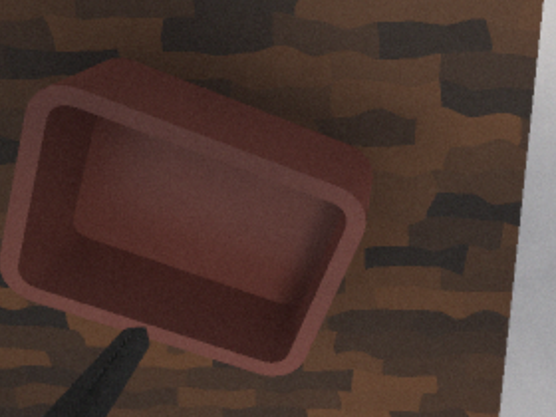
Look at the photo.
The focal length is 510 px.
Which is at a greater distance from the camera, point [16, 348] or the tray at [181, 215]?
Point [16, 348]
Does point [50, 175] appear closer to the camera than point [219, 136] in this picture? True or false?
False
what depth is point [205, 169] at
I need it in centimeters. Roughly is fine.
~25 cm
How far apart, point to point, are the tray at [181, 215] and point [412, 251]? I need it in centimeters. Roughly is fine.
~11 cm
